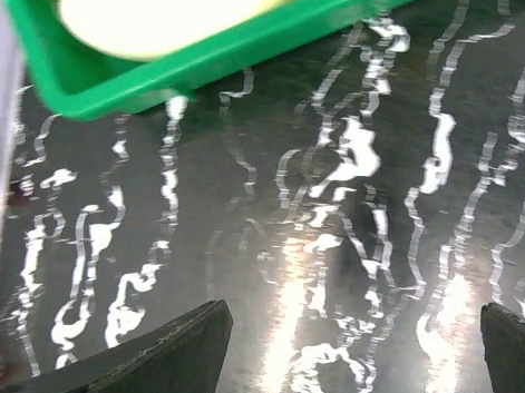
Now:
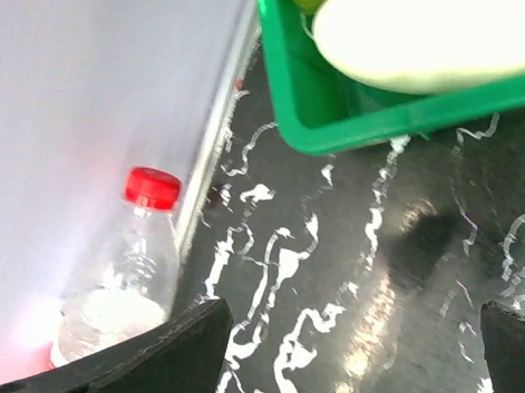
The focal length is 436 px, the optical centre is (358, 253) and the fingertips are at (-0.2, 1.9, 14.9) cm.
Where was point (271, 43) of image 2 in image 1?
[22, 26]
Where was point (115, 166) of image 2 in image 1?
out of view
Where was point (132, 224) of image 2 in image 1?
out of view
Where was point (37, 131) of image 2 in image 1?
out of view
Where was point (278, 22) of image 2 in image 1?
[24, 8]
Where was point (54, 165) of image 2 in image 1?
out of view
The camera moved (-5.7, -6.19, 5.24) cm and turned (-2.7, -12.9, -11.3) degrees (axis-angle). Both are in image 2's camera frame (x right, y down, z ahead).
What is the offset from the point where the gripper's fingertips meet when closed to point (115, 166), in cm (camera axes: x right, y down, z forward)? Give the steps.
Same point in image 1: out of view, so can't triangulate
Depth by eye ≈ 26.6 cm
Right of the camera ≈ -15.0 cm
Down from the camera ≈ -5.4 cm
From the fingertips = (right, down, depth) - fingertips = (-15.0, -5.4, 26.6) - (-0.2, 1.9, 14.9) = (-14.8, -7.3, 11.7) cm
Would the fingertips close on that exact spot? no
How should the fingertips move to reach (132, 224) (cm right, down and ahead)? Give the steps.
Same point in image 1: out of view, so can't triangulate
Depth by eye ≈ 28.4 cm
Right of the camera ≈ -14.9 cm
Down from the camera ≈ -1.9 cm
From the fingertips = (right, down, depth) - fingertips = (-14.9, -1.9, 28.4) - (-0.2, 1.9, 14.9) = (-14.7, -3.8, 13.5) cm
Would the fingertips close on that exact spot? no
